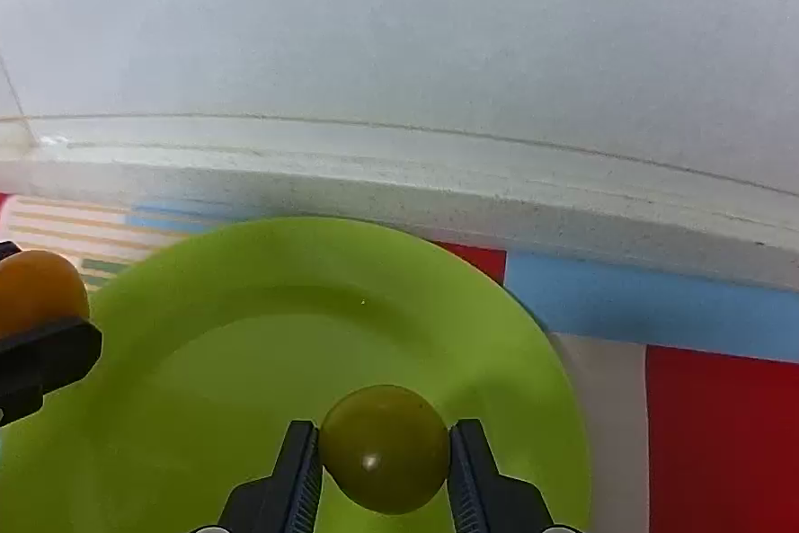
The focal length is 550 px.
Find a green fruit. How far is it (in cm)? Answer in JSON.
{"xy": [383, 441], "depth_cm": 10.2}
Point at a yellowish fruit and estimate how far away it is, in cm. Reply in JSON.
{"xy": [33, 288], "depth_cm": 12.6}
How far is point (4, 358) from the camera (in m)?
0.104
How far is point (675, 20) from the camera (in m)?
0.163
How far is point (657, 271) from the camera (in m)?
0.229
